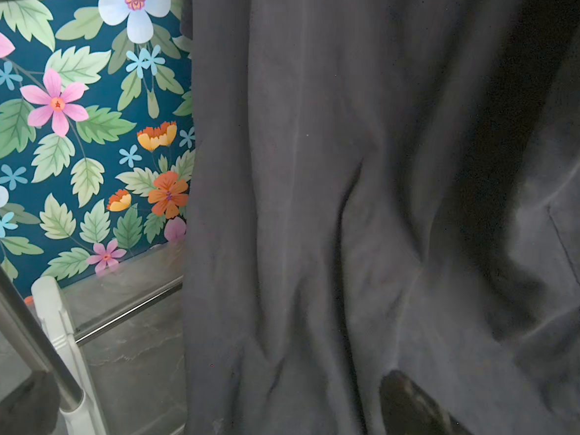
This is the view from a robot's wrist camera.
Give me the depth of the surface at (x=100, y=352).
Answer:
The range from the camera to the surface at (x=100, y=352) is 39.2 cm.
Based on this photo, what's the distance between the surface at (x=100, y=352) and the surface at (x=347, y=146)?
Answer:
The surface at (x=100, y=352) and the surface at (x=347, y=146) sit about 37.6 cm from each other.
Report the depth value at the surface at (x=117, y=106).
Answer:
The camera is separated from the surface at (x=117, y=106) by 39.6 cm.
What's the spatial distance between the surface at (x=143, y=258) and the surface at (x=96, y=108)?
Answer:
A straight line from the surface at (x=143, y=258) to the surface at (x=96, y=108) would be 23.6 cm long.
